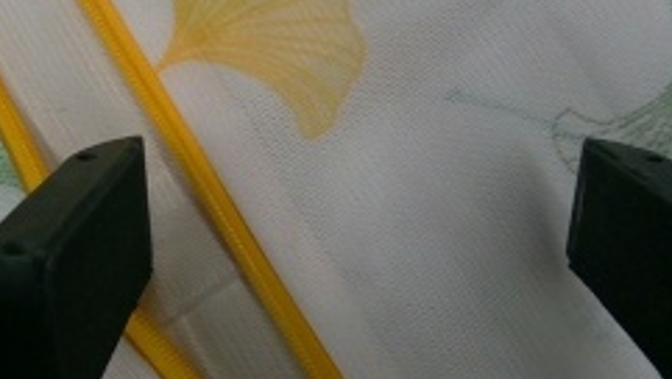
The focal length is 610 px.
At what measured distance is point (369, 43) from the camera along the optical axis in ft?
0.37

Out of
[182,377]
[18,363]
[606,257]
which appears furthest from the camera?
[182,377]

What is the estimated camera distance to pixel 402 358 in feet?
0.37

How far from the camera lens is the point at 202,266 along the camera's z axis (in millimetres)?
112

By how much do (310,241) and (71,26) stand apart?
0.201ft

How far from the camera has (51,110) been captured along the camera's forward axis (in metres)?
0.11

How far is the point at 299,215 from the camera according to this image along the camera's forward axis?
112 mm

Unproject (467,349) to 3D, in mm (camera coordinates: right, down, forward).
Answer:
(23, 29, 113)

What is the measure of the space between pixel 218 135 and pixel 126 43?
0.083ft

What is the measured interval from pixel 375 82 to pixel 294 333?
4.9 centimetres

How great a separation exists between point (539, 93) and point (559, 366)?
0.05m

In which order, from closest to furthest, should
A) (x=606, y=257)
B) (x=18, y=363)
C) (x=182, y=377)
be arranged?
(x=18, y=363), (x=606, y=257), (x=182, y=377)

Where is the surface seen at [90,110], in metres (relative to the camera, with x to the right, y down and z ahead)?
(-0.046, -0.015, 0.111)

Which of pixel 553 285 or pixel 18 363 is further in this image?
pixel 553 285

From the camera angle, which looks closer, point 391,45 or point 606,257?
point 606,257

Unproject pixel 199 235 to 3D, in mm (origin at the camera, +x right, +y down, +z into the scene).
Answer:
(-25, 8, 112)

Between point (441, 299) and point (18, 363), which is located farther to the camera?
point (441, 299)

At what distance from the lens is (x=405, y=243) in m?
0.11

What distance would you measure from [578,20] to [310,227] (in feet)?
0.21

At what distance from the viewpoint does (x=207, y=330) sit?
0.366 ft

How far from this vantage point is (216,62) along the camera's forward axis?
11.2 centimetres

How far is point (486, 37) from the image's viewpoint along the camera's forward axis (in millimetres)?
115

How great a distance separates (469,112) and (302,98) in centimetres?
3.2
